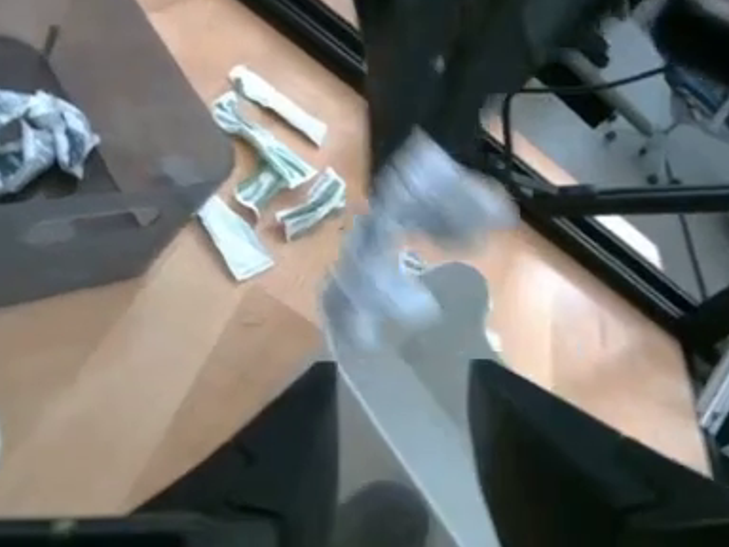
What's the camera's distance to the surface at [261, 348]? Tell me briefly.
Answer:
That's 33.1 centimeters.
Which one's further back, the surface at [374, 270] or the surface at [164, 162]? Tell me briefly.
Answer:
The farther one is the surface at [164, 162].
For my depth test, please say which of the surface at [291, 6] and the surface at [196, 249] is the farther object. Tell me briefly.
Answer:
The surface at [291, 6].
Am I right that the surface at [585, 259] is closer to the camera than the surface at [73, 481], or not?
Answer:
No
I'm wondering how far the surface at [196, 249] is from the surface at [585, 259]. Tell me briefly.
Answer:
About 42.4 centimeters.
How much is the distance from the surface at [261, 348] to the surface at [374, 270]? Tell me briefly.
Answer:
About 22.5 centimeters.
